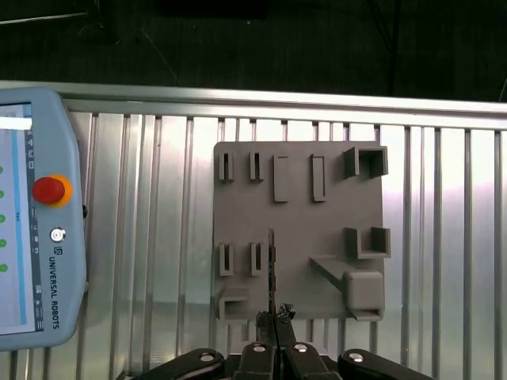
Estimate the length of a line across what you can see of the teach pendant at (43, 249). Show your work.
Actual span ≈ 28.8 cm
Edge pixels: (43, 89), (43, 346)
Span in the image = 346 - 89 = 257 px
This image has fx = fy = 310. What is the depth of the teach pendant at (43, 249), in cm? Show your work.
Distance from the camera = focal length · actual span / span in the image = 310 · 28.8 / 257 = 34.7 cm
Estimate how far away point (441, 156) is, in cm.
39.7
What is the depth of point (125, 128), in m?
0.391
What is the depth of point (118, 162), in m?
0.385
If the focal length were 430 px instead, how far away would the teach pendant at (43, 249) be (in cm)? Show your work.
Distance from the camera = focal length · actual span / span in the image = 430 · 28.8 / 257 = 48.2 cm
